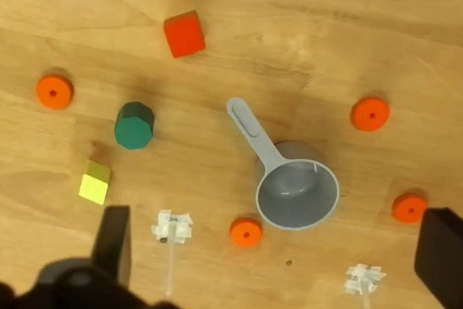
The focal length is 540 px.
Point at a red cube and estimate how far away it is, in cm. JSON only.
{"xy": [184, 34], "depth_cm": 50.4}
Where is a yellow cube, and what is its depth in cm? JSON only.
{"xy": [95, 182], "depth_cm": 57.6}
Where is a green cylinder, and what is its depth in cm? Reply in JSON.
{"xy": [135, 127], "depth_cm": 52.9}
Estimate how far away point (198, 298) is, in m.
0.699
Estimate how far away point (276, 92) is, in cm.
56.2
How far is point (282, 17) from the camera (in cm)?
52.5
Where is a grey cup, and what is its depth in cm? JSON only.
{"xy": [299, 196], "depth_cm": 61.4}
